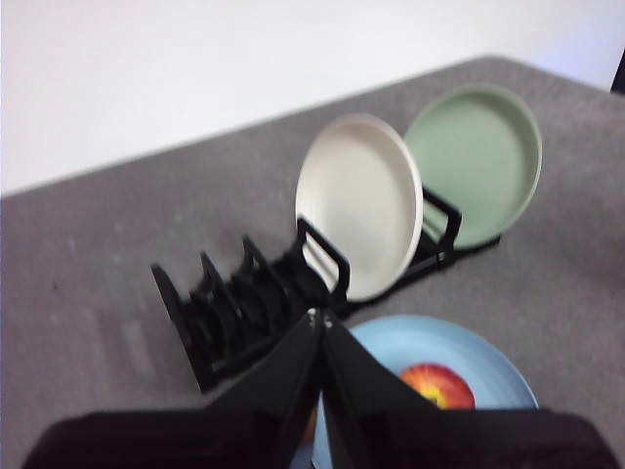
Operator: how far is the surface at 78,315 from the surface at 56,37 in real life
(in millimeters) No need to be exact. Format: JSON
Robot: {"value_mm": 413}
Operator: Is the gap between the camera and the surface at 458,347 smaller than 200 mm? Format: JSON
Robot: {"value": false}
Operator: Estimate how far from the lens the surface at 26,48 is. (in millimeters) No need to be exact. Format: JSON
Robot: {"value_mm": 635}
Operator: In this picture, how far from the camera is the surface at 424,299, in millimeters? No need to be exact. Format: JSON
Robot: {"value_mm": 521}
